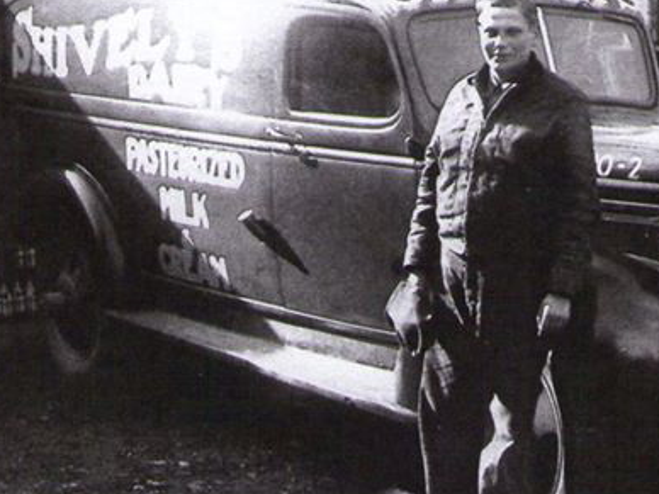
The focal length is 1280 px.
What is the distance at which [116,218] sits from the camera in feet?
22.5

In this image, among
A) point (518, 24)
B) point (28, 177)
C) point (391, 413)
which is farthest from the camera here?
point (28, 177)

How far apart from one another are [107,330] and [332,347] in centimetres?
165

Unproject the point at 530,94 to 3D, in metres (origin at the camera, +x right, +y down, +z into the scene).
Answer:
(0.64, -0.48, 4.03)

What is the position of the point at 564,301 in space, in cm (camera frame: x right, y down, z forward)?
(73, 17, 395)

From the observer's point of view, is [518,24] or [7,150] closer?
[518,24]

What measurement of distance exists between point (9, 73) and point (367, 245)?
3257 millimetres

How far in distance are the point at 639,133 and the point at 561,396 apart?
4.21 feet

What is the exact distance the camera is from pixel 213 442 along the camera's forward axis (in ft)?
20.3

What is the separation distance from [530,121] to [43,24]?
4137 millimetres

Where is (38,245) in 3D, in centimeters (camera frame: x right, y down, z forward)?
(-168, -1, 744)

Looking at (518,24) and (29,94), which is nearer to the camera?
(518,24)

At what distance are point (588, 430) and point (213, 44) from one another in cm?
276

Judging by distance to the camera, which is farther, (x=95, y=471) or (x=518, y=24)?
(x=95, y=471)

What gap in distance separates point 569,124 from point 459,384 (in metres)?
0.93

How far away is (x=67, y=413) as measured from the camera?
655cm

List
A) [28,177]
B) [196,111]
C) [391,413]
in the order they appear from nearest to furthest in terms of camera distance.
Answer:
[391,413]
[196,111]
[28,177]

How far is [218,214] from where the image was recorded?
6.14m

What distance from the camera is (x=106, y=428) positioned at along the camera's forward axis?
249 inches

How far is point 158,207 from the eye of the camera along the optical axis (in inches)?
259

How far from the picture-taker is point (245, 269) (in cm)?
605

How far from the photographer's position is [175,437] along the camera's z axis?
6.24 metres

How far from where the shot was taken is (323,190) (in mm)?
5569
